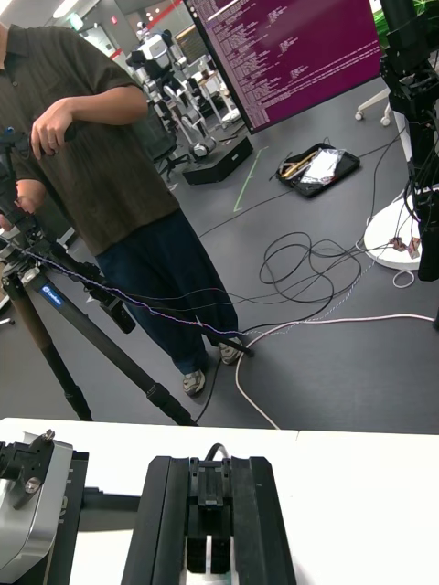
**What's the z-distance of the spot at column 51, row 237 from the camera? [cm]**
83

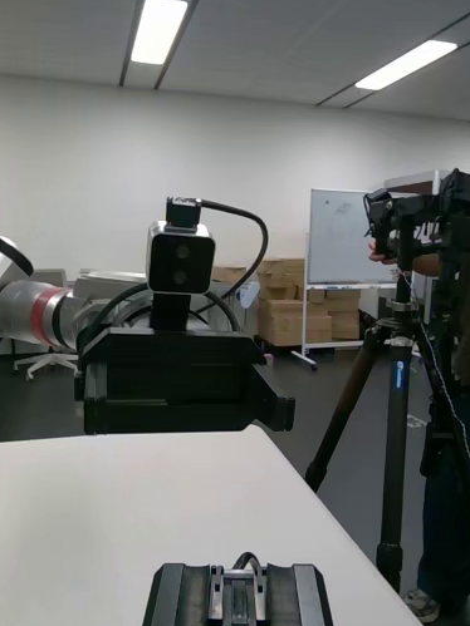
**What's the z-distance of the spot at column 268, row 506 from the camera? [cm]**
86

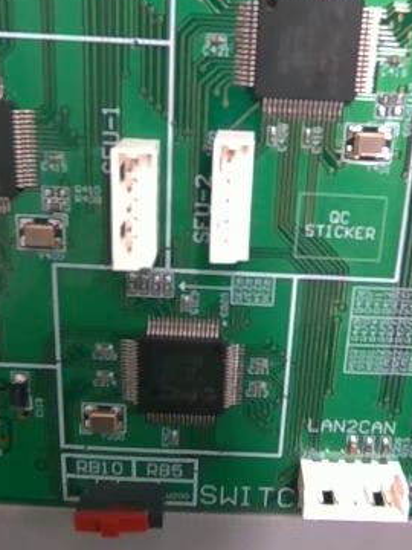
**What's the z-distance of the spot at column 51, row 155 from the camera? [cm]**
6

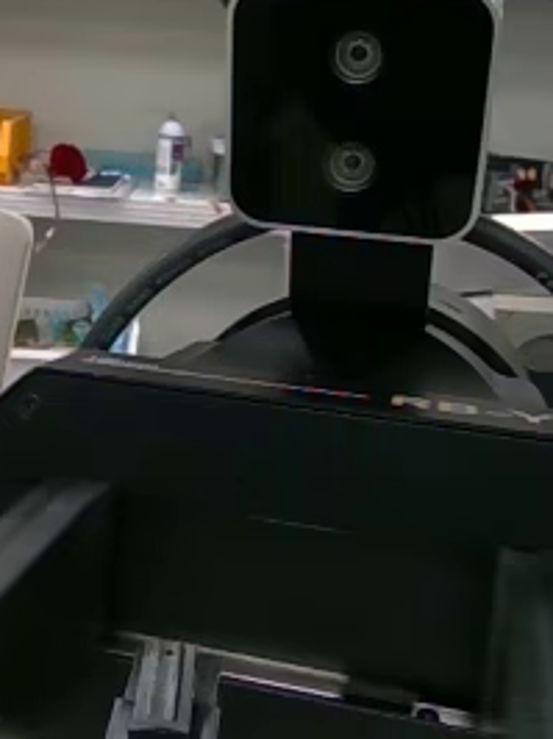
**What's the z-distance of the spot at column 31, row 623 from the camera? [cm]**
16

